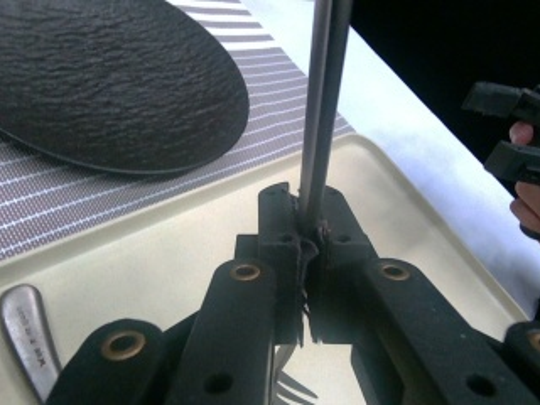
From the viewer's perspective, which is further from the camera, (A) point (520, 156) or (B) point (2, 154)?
(A) point (520, 156)

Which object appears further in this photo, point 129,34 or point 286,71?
point 286,71

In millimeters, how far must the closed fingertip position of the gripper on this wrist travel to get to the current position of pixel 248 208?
156

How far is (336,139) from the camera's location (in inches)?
14.06

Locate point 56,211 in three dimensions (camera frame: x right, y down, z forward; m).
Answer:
(-0.119, 0.005, 0.201)

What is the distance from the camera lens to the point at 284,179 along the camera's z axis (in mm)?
305

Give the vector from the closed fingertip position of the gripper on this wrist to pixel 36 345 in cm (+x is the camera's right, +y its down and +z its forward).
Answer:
(-11.1, 5.5, 4.5)

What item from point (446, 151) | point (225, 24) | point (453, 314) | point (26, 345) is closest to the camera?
point (453, 314)

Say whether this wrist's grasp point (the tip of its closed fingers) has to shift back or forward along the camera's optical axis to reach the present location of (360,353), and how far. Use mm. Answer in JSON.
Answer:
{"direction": "back", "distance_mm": 37}

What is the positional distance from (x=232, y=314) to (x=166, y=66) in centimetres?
28.2

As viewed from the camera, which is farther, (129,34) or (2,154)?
(129,34)

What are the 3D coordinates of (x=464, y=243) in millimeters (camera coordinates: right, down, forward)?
(192, 41, 363)

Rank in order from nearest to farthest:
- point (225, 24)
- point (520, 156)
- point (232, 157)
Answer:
1. point (520, 156)
2. point (232, 157)
3. point (225, 24)

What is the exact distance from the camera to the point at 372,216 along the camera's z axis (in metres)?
0.336

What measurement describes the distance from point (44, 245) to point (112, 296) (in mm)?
41

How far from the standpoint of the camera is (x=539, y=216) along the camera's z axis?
0.311 metres

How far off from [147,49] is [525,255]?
468mm

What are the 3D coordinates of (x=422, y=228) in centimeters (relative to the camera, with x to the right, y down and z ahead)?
(15.1, 2.6, 36.5)

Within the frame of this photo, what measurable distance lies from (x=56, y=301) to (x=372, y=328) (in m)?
0.164

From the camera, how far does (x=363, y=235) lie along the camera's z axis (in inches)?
3.34

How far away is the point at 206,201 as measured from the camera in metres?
0.250

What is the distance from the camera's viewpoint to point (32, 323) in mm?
162

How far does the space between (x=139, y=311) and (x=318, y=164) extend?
5.94 inches

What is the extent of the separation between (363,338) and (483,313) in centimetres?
32.2

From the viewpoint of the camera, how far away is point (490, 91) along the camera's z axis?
309 millimetres

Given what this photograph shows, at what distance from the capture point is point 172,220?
0.759 feet

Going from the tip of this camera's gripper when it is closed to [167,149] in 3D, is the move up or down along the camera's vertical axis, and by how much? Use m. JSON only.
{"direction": "up", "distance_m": 0.043}
